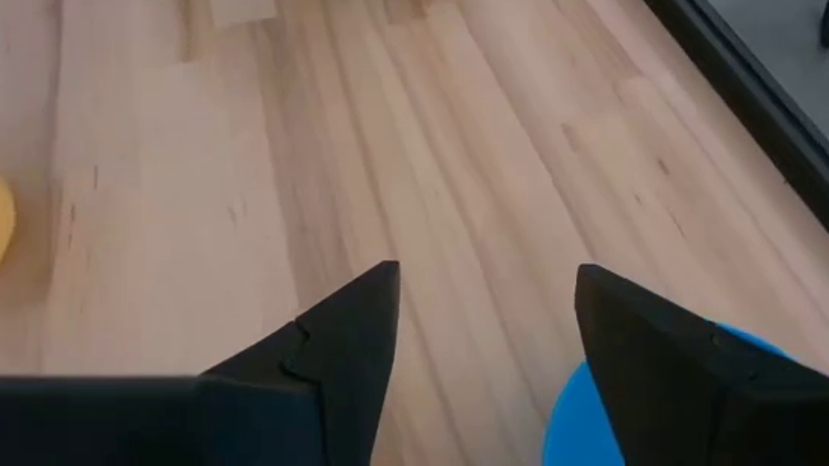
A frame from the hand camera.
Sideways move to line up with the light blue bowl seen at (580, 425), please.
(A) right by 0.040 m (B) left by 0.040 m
(A) right by 0.040 m

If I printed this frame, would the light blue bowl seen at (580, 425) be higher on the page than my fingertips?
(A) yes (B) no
(B) no

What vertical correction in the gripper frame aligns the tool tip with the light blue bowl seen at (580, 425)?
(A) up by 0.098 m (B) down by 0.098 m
(B) down by 0.098 m

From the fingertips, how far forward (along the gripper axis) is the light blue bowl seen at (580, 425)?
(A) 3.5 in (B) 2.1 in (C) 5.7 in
(B) 2.1 in

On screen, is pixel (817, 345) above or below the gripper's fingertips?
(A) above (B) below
(B) below

